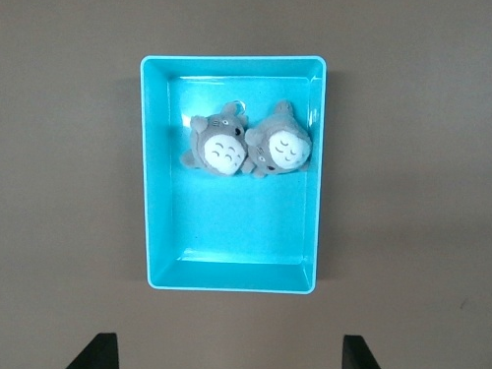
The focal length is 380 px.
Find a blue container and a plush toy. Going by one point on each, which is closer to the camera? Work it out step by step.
Blue container: pixel (241, 232), depth: about 63.5 cm
Plush toy: pixel (280, 145), depth: about 53.0 cm
Compare the depths: 53.0 < 63.5
Closer to the camera: plush toy
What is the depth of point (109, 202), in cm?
63.4
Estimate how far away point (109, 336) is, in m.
0.153
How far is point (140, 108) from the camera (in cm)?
60.3
